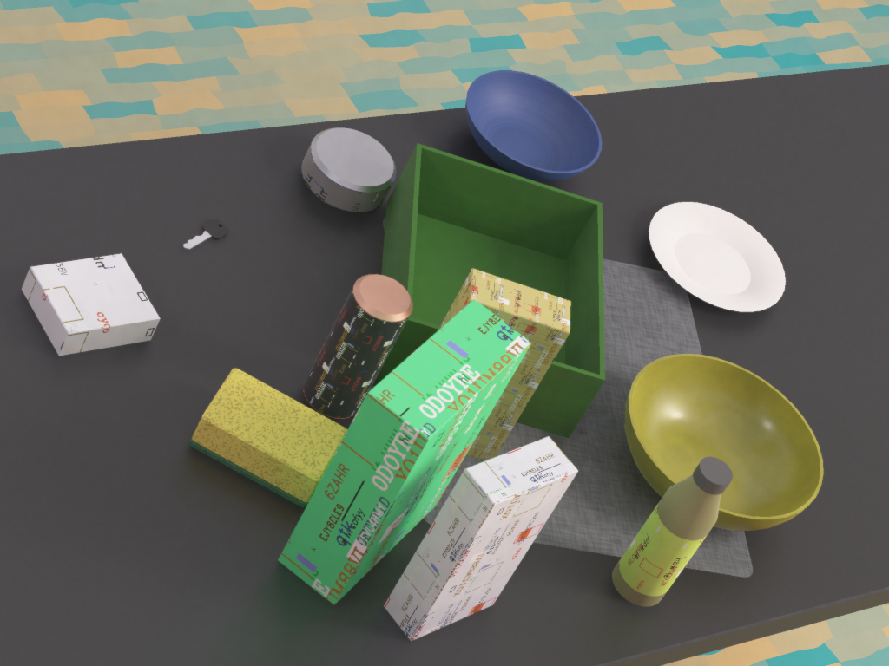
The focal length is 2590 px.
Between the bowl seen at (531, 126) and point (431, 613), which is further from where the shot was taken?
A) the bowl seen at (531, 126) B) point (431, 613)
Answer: A) the bowl seen at (531, 126)
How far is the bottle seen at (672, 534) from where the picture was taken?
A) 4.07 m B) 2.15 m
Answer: B) 2.15 m
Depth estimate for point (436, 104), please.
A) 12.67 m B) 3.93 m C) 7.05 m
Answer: B) 3.93 m
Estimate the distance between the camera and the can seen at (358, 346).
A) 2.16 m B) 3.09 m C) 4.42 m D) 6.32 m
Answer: A) 2.16 m
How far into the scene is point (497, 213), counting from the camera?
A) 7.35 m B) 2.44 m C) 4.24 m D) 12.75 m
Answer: B) 2.44 m
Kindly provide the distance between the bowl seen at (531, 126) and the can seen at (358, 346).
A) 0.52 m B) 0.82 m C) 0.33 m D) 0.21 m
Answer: A) 0.52 m
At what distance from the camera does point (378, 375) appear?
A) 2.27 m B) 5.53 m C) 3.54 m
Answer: A) 2.27 m
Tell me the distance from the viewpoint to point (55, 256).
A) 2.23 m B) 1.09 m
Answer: A) 2.23 m
